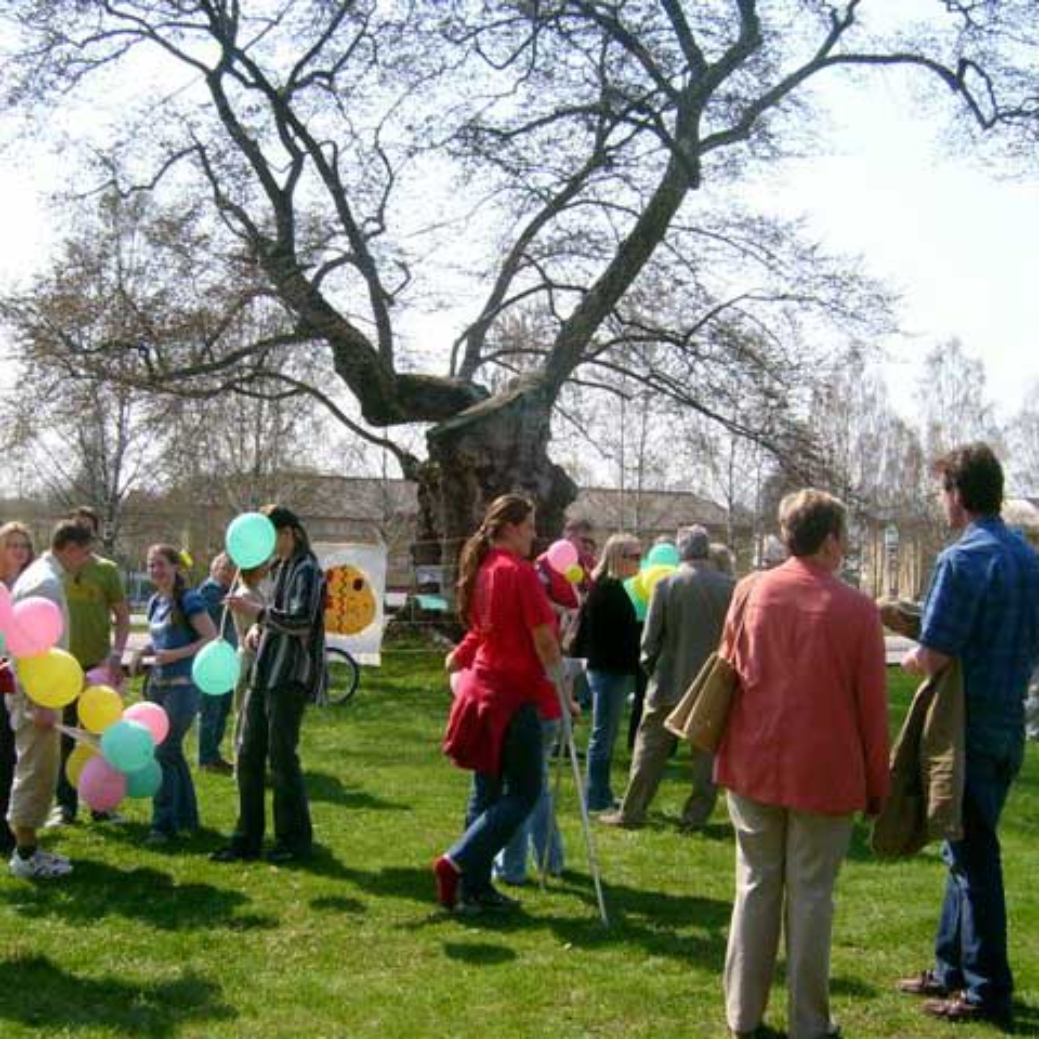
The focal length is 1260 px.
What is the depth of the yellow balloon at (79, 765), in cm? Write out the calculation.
Opposite edges: (90, 745), (68, 782)
Actual size ≈ 21.6 cm
Apparent size = √((90 - 68)² + (782 - 745)²) = 43 px
Depth = focal length × actual size / apparent size = 1260 × 21.6 / 43 = 632.9 cm
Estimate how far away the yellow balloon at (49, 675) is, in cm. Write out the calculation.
Opposite edges: (15, 676), (83, 676)
Actual size ≈ 30.3 cm
Apparent size = 83 - 15 = 68 px
Depth = focal length × actual size / apparent size = 1260 × 30.3 / 68 = 561.4 cm
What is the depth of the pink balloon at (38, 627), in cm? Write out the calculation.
Opposite edges: (34, 596), (34, 655)
Actual size ≈ 25.8 cm
Apparent size = 655 - 596 = 59 px
Depth = focal length × actual size / apparent size = 1260 × 25.8 / 59 = 551.0 cm
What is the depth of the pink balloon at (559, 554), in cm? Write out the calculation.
Opposite edges: (550, 566), (574, 544)
Actual size ≈ 23.8 cm
Apparent size = √((574 - 550)² + (566 - 544)²) = 33 px
Depth = focal length × actual size / apparent size = 1260 × 23.8 / 33 = 908.7 cm
